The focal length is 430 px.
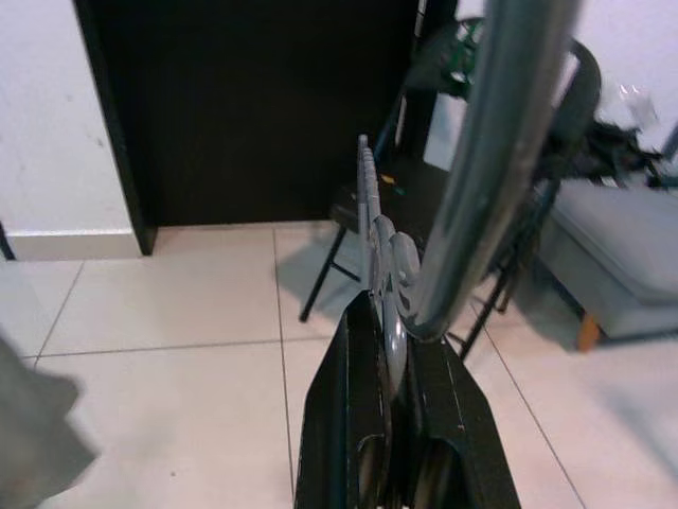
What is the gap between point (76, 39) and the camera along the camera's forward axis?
2.754 ft

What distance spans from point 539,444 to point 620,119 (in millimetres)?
783

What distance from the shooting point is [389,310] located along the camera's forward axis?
0.265ft

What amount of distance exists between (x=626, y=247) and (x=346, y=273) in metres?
0.576

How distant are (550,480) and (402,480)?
0.895m

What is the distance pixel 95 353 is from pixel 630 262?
110.5 centimetres

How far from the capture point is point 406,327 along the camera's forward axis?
7.5cm

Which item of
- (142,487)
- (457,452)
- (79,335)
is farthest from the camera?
(79,335)

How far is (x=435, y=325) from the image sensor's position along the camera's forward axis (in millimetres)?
69

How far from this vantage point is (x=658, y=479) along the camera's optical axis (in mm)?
784

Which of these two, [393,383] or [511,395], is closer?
[393,383]

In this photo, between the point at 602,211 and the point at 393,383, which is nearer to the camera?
the point at 393,383

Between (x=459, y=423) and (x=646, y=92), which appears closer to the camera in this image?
(x=459, y=423)

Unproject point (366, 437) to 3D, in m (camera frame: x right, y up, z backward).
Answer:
(0.004, -0.027, -0.062)

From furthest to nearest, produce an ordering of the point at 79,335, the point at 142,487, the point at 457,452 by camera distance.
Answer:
the point at 79,335 > the point at 142,487 > the point at 457,452

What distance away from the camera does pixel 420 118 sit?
104.3cm

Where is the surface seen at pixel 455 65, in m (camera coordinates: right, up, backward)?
(0.231, 0.372, -0.863)

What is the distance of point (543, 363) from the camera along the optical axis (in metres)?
0.969

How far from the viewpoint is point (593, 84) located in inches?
30.11

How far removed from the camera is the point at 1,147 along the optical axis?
36.55 inches

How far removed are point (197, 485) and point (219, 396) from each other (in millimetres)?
167

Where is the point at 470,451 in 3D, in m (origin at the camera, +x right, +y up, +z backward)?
(0.019, -0.029, -0.062)

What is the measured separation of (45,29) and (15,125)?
0.714ft
